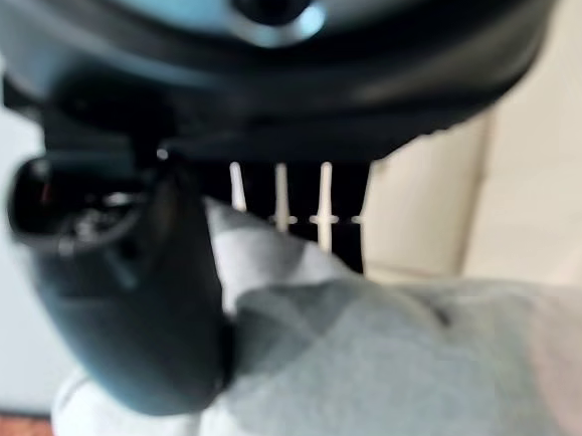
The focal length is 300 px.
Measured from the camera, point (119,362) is 61 mm away.
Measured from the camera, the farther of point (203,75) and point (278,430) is point (278,430).
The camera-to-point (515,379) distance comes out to 70 mm.
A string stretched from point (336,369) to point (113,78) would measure 76 mm.
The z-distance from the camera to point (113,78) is 48 mm.
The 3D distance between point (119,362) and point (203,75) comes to 57 mm.
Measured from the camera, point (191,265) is 62 mm away.
